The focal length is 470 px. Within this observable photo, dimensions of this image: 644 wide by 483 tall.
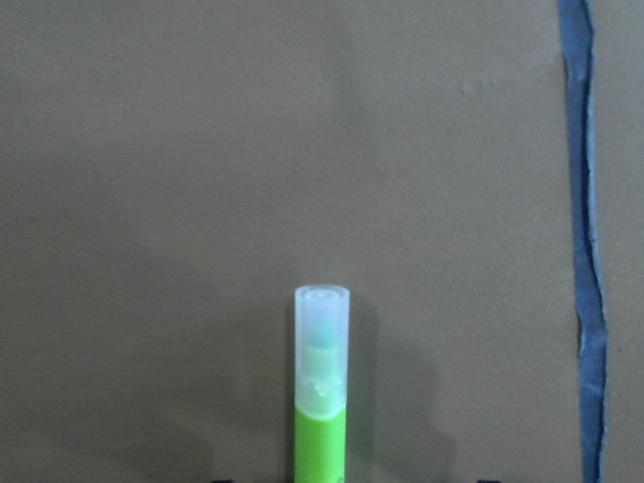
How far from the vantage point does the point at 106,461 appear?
154 millimetres

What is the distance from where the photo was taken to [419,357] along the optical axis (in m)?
0.15

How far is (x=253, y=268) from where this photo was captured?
14.2 cm

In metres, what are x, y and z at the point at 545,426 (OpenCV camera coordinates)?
(0.075, 0.061, 0.156)

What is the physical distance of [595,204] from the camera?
0.14 meters

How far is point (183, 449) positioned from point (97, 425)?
2.9cm

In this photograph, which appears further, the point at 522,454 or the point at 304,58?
the point at 522,454

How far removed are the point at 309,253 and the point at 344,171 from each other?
1.04 inches

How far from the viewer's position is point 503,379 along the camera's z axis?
0.15 metres

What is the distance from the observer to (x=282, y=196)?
13.8cm

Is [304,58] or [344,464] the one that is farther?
[344,464]

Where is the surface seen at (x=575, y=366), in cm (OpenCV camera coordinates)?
(8.2, 4.0, 15.2)

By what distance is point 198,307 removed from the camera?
0.14 m

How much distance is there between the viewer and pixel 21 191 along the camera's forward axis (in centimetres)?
13.5

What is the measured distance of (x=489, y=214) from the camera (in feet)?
0.46

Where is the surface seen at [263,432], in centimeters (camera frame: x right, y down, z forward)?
(-2.0, 6.2, 15.4)

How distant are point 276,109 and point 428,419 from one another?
0.359ft

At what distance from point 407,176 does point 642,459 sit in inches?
5.09

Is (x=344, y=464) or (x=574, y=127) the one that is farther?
(x=344, y=464)

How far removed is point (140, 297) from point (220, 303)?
24 millimetres

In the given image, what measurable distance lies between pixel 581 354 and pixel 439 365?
0.05m
